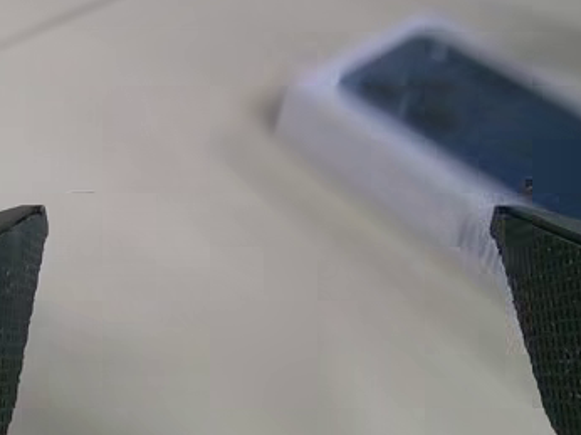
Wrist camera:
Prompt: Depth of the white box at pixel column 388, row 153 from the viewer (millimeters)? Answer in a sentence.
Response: The white box at pixel column 388, row 153 appears at a camera distance of 231 millimeters.

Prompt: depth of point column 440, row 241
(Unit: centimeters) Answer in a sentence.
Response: In camera coordinates, point column 440, row 241 has a depth of 23.0 centimeters.

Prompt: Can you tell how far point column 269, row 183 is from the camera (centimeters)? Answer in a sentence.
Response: In camera coordinates, point column 269, row 183 has a depth of 23.9 centimeters.

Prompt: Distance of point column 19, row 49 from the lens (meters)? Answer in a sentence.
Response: The z-distance from the camera to point column 19, row 49 is 0.259 meters.

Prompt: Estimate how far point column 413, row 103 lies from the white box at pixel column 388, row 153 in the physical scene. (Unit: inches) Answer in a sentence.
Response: In the real scene, the white box at pixel column 388, row 153 and point column 413, row 103 are separated by 1.5 inches, point to point.

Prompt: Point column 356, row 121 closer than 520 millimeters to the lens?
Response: yes

